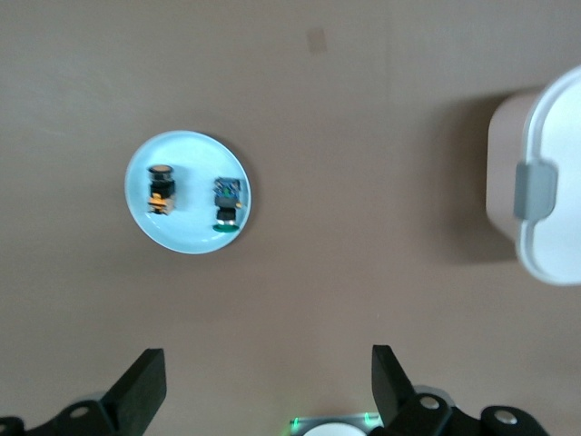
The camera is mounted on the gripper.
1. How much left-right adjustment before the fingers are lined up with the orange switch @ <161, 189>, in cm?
Left 17.9 cm.
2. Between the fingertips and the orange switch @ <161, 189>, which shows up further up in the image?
The orange switch @ <161, 189>.
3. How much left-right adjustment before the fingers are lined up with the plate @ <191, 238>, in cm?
Left 15.2 cm.
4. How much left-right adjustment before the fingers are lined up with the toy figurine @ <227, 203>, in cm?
Left 8.6 cm.
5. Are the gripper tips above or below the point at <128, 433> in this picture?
Above.
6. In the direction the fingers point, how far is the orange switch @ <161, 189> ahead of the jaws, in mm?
343 mm.
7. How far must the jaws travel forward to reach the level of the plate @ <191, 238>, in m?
0.394 m.
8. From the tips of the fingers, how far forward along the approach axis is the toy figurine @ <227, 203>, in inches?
13.8 in.
